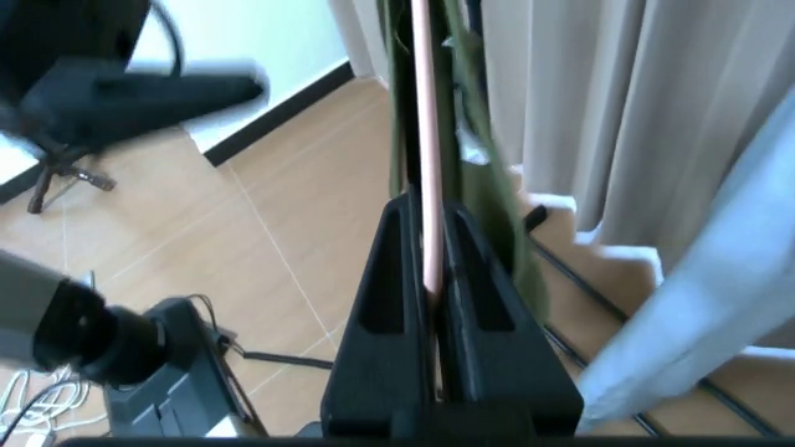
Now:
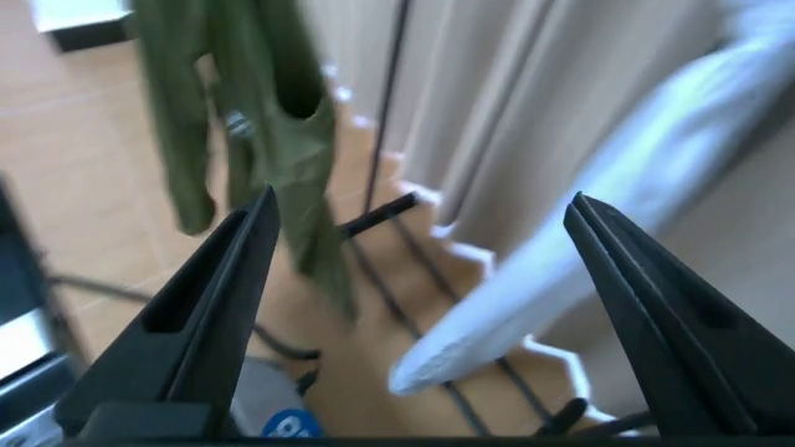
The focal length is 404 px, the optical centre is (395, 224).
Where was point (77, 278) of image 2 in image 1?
[261, 354]
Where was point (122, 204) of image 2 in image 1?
[282, 280]
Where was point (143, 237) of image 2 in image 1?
[304, 306]
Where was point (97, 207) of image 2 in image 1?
[265, 287]
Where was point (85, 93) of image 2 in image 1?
[237, 193]
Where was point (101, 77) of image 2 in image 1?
[246, 176]
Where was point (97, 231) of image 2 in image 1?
[269, 308]
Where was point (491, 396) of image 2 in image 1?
[697, 421]
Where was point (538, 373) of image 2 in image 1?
[760, 384]
